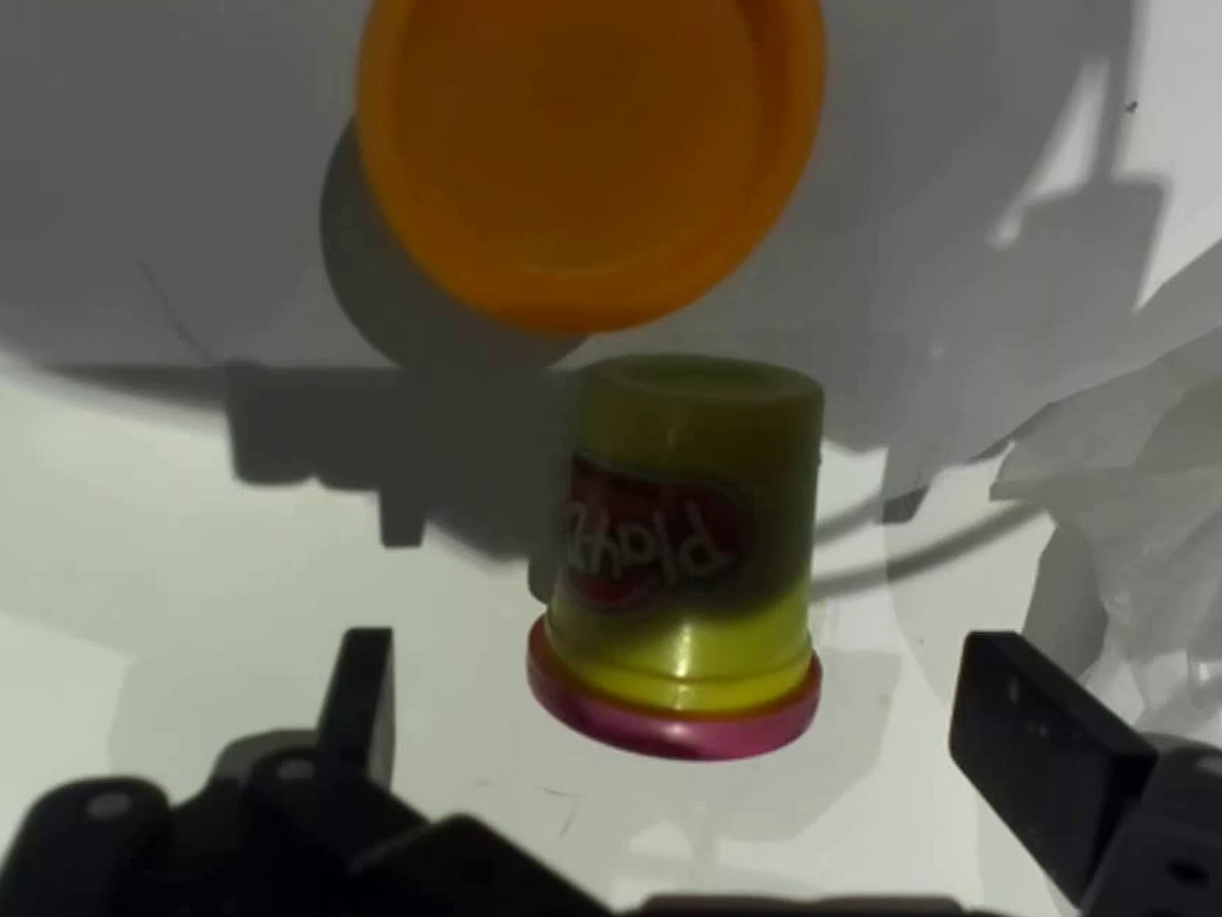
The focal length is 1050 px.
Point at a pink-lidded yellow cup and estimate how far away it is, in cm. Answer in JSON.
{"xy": [670, 648], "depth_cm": 16.2}
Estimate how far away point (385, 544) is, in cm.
19.7
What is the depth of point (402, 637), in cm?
20.7
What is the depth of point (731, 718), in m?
0.163
